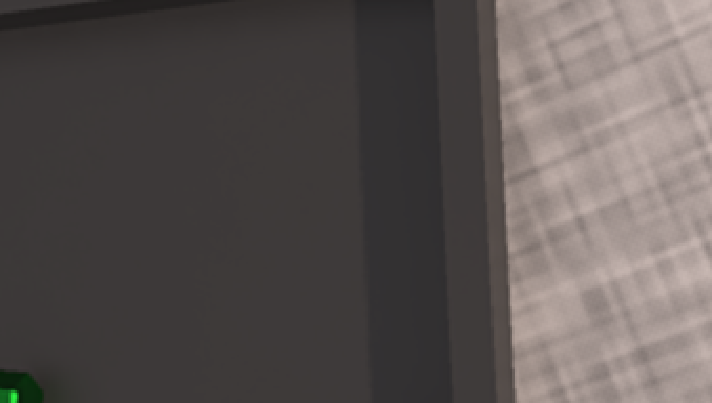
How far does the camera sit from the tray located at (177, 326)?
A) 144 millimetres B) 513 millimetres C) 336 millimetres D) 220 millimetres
D
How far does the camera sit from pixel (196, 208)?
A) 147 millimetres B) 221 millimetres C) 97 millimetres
B
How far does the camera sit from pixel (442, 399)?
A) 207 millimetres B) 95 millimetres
A
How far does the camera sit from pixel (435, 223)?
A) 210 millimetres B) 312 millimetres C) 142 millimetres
A
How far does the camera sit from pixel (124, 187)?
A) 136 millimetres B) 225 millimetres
B
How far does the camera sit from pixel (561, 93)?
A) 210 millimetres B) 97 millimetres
A
